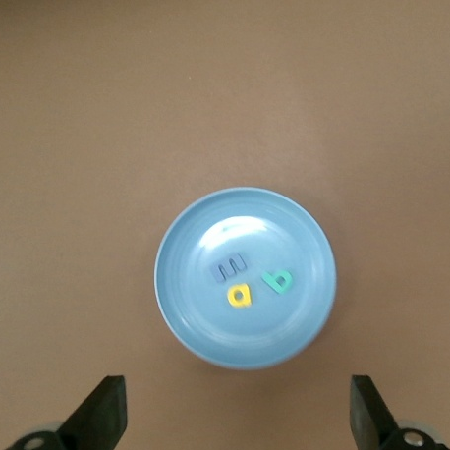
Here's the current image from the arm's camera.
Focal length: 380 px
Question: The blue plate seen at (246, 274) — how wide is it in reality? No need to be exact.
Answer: Best guess: 198 millimetres.

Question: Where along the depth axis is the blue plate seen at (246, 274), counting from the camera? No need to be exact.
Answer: 433 millimetres, roughly.

